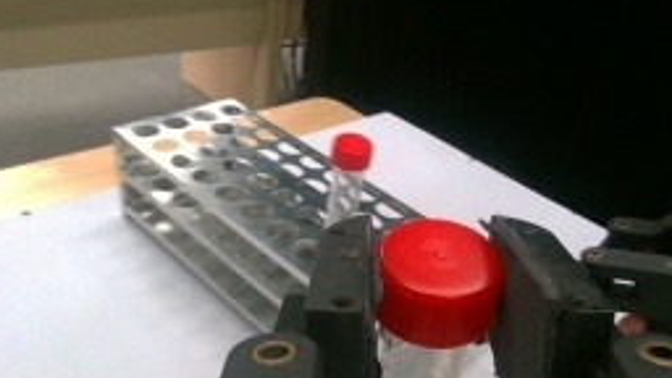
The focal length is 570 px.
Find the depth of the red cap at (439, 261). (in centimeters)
9.5 centimeters

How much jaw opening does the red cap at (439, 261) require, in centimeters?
2.0 centimeters

